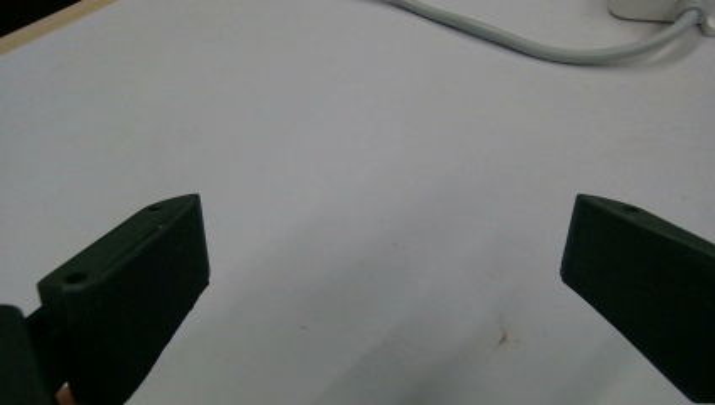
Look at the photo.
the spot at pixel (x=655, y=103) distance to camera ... 18.3 centimetres
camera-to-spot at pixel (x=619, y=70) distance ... 19.8 centimetres
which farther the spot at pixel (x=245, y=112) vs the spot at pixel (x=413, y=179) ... The spot at pixel (x=245, y=112)
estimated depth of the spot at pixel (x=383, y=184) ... 17.9 centimetres
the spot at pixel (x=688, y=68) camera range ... 19.2 centimetres
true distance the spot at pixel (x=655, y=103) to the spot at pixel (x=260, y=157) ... 20.5 centimetres
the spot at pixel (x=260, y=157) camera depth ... 19.9 centimetres
